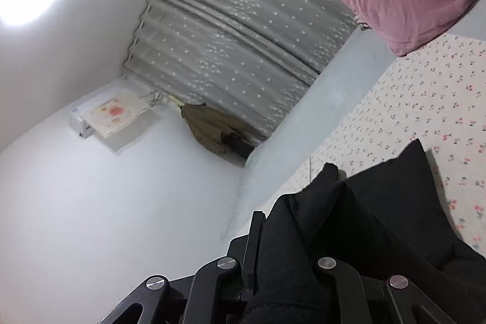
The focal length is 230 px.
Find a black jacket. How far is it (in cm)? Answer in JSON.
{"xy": [409, 225], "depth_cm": 27.1}
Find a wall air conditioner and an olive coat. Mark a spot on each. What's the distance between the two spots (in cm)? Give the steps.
Wall air conditioner: pixel (113, 114), depth ~ 196.1 cm
Olive coat: pixel (212, 130), depth ~ 257.8 cm
Difference in the image plane ~ 96.4 cm
Depth difference = 257.8 - 196.1 = 61.7 cm
Distance = sqrt(difference in the image plane**2 + depth difference**2) = sqrt(96.4**2 + 61.7**2) = 114.5 cm
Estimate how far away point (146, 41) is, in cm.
240.8
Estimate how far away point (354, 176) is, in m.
0.463
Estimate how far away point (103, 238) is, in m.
1.322
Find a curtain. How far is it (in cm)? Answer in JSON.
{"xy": [246, 12], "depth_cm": 218.8}
